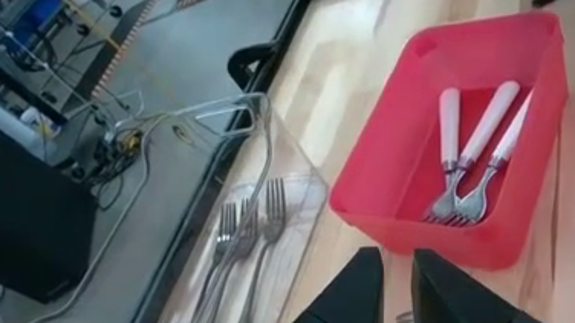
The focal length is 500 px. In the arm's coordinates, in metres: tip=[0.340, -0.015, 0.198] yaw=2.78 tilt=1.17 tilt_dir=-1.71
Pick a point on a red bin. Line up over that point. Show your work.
Red bin: at (462, 132)
Where the gripper would land: below the image
Gap right in the image ≈ -0.011 m
Gap up in the image ≈ 0.255 m
Image right, in the arm's axes = (cos(yaw), sin(yaw)) = (cos(2.78), sin(2.78)) = (-0.935, 0.354)
Image up, in the arm's axes = (-sin(yaw), cos(yaw)) = (-0.354, -0.935)
Move = gap right · image right + gap up · image up = -0.011 · (-0.935, 0.354) + 0.255 · (-0.354, -0.935) = (-0.080, -0.242) m
Goal = tip + move = (0.340, -0.015) + (-0.080, -0.242) = (0.260, -0.257) m
Distance to move = √((-0.080)² + (-0.242)²) = 0.255 m
Lined up before the move (within 0.02 m)? 0.255 ≥ 0.02, so no
